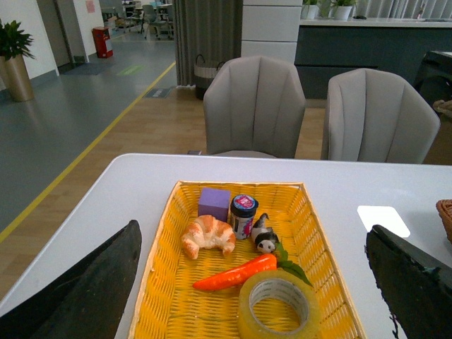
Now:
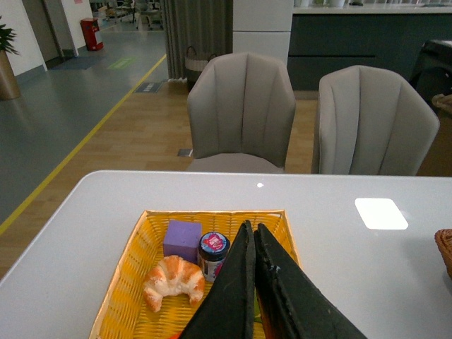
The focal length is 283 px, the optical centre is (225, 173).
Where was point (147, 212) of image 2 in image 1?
[181, 182]
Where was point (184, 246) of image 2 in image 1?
[217, 207]
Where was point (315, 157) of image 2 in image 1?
[324, 150]
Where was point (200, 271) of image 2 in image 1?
[231, 228]
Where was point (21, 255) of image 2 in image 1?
[66, 219]
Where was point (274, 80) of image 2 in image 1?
[286, 80]
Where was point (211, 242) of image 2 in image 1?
[242, 202]
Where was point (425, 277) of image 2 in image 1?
[428, 242]
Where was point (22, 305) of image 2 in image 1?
[73, 256]
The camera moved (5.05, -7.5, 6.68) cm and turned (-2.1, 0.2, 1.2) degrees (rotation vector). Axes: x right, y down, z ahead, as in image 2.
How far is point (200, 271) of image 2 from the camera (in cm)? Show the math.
Match in image 1: (231, 228)
Lens distortion: small
Corrected for the turn = (231, 228) rotated by (2.1, -0.2, -1.2) degrees = (231, 217)
Parallax in y = 217 - 271 = -54 px
Pixels from centre = 217 - 173 = 44 px
Depth = (focal length * move down - pixels from centre * move ahead) / parallax = (283 * (-7.5) - 44 * 6.68) / (-54) = (-2122.5 - 293.92) / (-54) = -2416.42 / (-54) = 44.7 cm
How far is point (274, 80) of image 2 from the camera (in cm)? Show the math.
Match in image 1: (286, 80)
Lens distortion: small
Corrected for the turn = (286, 80) rotated by (2.1, -0.2, -1.2) degrees = (284, 67)
Parallax in y = 67 - 80 = -13 px
Pixels from centre = 67 - 173 = -106 px
Depth = (focal length * move down - pixels from centre * move ahead) / parallax = (283 * (-7.5) - (-106) * 6.68) / (-13) = (-2122.5 - (-708.08)) / (-13) = -1414.42 / (-13) = 108.8 cm
